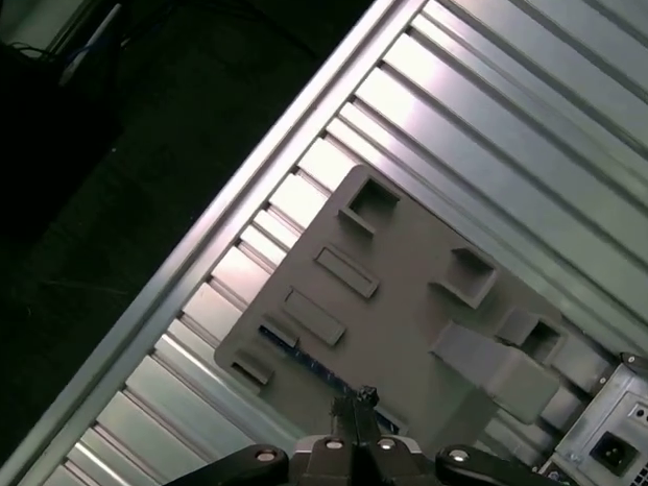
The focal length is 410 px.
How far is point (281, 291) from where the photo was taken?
342 mm

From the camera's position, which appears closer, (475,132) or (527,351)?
(527,351)

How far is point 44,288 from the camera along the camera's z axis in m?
1.157

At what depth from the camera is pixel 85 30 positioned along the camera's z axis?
107.7 centimetres

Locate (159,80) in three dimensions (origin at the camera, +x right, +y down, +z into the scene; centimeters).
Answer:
(-47.4, -46.6, 118.5)

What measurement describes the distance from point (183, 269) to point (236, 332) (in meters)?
0.072

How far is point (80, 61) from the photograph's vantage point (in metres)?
0.968

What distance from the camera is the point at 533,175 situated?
353 mm

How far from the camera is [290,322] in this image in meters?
0.341

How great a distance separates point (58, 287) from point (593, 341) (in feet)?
4.170

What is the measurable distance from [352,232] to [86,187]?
109.1 centimetres

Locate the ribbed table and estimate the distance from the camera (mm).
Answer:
(494, 119), 356 mm

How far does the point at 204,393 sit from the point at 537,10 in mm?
441

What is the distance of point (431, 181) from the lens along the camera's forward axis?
355 millimetres

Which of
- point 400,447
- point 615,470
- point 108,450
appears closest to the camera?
point 400,447

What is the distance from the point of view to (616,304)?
346 millimetres

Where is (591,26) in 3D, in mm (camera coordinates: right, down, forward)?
(233, -189, 356)

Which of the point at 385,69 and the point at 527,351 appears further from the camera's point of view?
the point at 385,69
